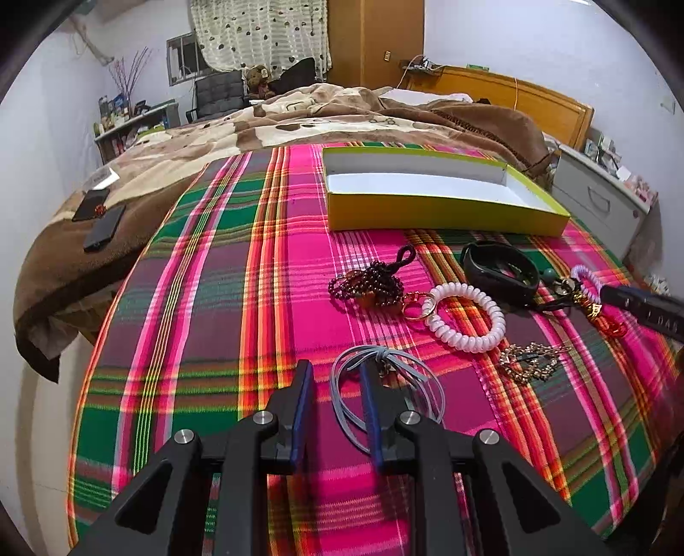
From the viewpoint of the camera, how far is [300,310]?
0.516 feet

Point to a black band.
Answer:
(500,269)

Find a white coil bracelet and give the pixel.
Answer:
(465, 316)

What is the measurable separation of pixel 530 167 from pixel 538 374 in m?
0.865

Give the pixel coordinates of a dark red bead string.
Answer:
(367, 287)

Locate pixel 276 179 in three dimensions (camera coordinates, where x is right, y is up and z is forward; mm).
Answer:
(-78, 148, 296)

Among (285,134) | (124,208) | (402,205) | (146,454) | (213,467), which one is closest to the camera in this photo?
(213,467)

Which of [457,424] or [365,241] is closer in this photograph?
[457,424]

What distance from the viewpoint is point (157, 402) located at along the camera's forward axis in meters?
0.110

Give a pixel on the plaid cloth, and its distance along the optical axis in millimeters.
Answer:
(214, 300), 162 millimeters

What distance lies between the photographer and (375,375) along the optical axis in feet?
0.355

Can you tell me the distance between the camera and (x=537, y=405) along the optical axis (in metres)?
0.109

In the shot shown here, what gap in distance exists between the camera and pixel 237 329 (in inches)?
5.79

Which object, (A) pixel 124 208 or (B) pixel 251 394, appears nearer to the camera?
(B) pixel 251 394

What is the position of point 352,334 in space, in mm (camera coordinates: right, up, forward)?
(7, -20, 146)

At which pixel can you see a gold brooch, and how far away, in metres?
(529, 363), 0.127 metres

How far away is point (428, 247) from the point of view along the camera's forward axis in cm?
20.1

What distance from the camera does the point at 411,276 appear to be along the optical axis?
0.584 ft

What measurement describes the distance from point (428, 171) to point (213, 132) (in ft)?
2.804

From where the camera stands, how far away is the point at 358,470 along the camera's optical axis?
0.097 m

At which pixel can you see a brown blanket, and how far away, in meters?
(299, 115), 0.912 meters

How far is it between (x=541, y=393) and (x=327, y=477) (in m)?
0.128

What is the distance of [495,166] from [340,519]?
0.436 metres
